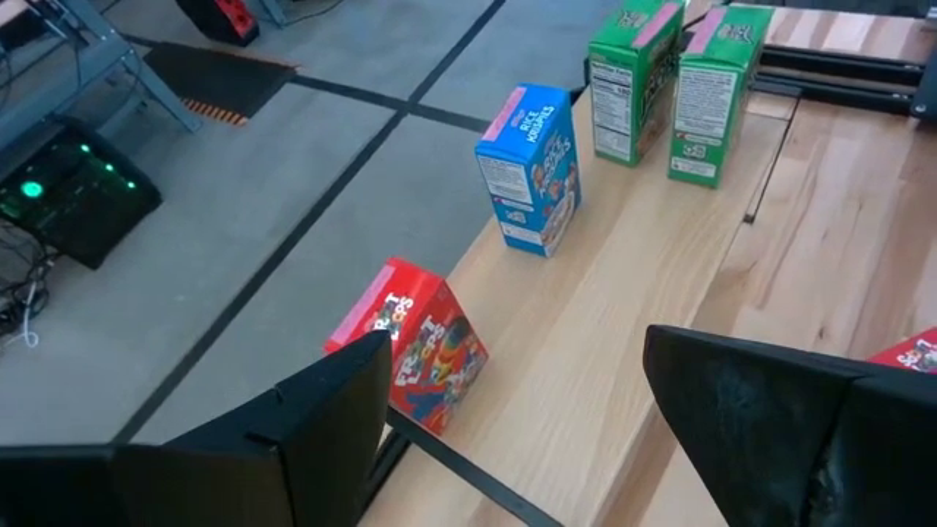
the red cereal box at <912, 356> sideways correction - right by 11.6 inches
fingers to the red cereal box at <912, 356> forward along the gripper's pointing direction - 7.5 inches
